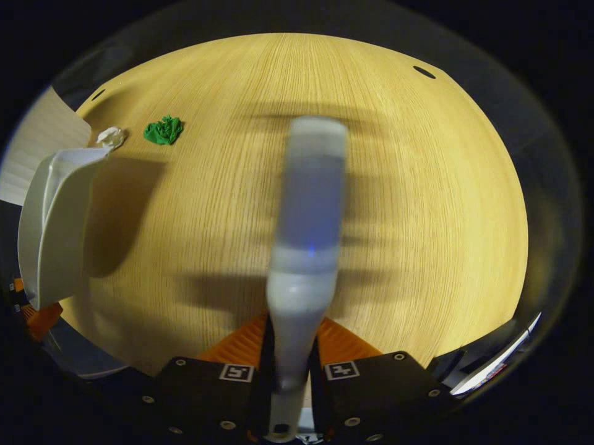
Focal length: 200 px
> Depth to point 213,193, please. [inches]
5.7
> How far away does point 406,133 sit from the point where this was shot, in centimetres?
15.3
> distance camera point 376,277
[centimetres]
13.5
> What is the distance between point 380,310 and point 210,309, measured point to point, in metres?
0.133
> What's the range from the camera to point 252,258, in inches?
5.4
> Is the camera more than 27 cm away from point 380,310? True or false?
False
